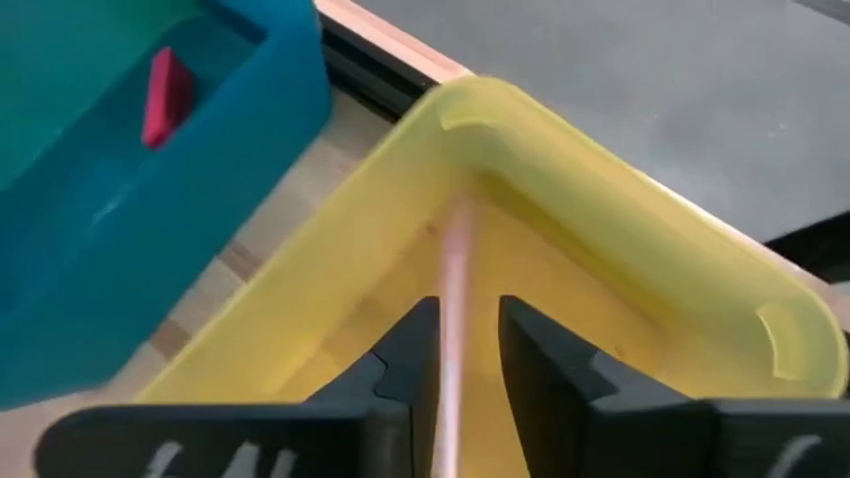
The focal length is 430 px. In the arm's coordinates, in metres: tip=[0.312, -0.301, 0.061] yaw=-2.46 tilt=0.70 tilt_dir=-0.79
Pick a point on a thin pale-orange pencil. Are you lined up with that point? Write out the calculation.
Thin pale-orange pencil: at (456, 306)
Going straight down, the gripper lands at: (472, 342)
Error right in the picture ≈ -0.007 m
Error up in the picture ≈ 0.015 m
Picture right, in the arm's axes = (cos(yaw), sin(yaw)) = (cos(-2.46), sin(-2.46)) = (-0.777, -0.630)
Picture up, in the arm's axes = (-sin(yaw), cos(yaw)) = (0.630, -0.777)
Move = error right · picture right + error up · picture up = -0.007 · (-0.777, -0.630) + 0.015 · (0.630, -0.777) = (0.015, -0.007) m
Goal = tip + move = (0.312, -0.301) + (0.015, -0.007) = (0.327, -0.308) m
Distance to move = √(0.015² + (-0.007)²) = 0.017 m
Lined up (within 0.02 m)? 0.017 < 0.02, so yes
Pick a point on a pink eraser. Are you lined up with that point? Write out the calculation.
Pink eraser: at (168, 92)
Going straight down, the gripper lands at: (472, 342)
Error right in the picture ≈ -0.133 m
Error up in the picture ≈ 0.108 m
Picture right, in the arm's axes = (cos(yaw), sin(yaw)) = (cos(-2.46), sin(-2.46)) = (-0.777, -0.630)
Picture up, in the arm's axes = (-sin(yaw), cos(yaw)) = (0.630, -0.777)
Move = error right · picture right + error up · picture up = -0.133 · (-0.777, -0.630) + 0.108 · (0.630, -0.777) = (0.171, 0.000) m
Goal = tip + move = (0.312, -0.301) + (0.171, 0.000) = (0.483, -0.301) m
Distance to move = √(0.171² + 0.000²) = 0.171 m
Lined up (within 0.02 m)? 0.171 ≥ 0.02, so no
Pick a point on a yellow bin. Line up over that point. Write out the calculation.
Yellow bin: at (624, 227)
Going straight down, the gripper lands at: (472, 342)
Error right in the picture ≈ 0.050 m
Error up in the picture ≈ 0.032 m
Picture right, in the arm's axes = (cos(yaw), sin(yaw)) = (cos(-2.46), sin(-2.46)) = (-0.777, -0.630)
Picture up, in the arm's axes = (-sin(yaw), cos(yaw)) = (0.630, -0.777)
Move = error right · picture right + error up · picture up = 0.050 · (-0.777, -0.630) + 0.032 · (0.630, -0.777) = (-0.019, -0.056) m
Goal = tip + move = (0.312, -0.301) + (-0.019, -0.056) = (0.293, -0.357) m
Distance to move = √((-0.019)² + (-0.056)²) = 0.059 m
Lined up before moving (within 0.02 m)? 0.059 ≥ 0.02, so no
